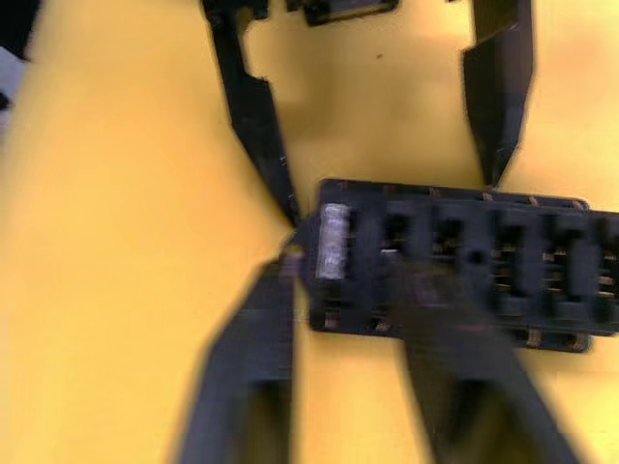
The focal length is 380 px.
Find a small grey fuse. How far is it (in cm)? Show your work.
Pixel: (334, 217)
Endpoints: (329, 279), (336, 204)
Apparent size = sqrt((336 - 329)**2 + (279 - 204)**2) = 75 px
True size ~ 2.4 cm
Distance from the camera = focal length * true size / apparent size = 380 * 2.4 / 75 = 12.2 cm
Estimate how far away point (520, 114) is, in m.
0.12
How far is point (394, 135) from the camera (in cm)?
14.9
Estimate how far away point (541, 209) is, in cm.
11.8
